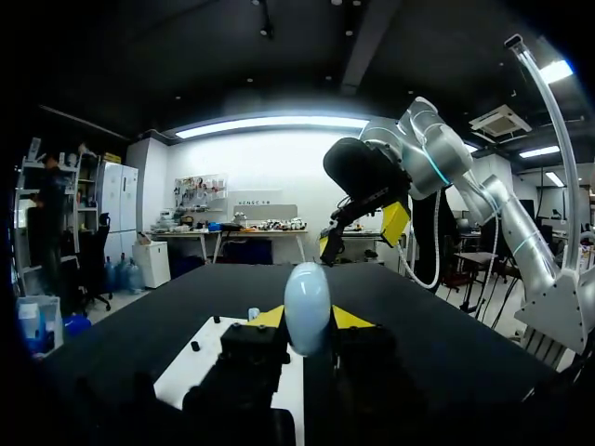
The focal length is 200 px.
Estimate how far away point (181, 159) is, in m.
3.037
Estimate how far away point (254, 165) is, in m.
3.105
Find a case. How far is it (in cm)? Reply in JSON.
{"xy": [307, 311], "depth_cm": 9.9}
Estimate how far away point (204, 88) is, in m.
2.273
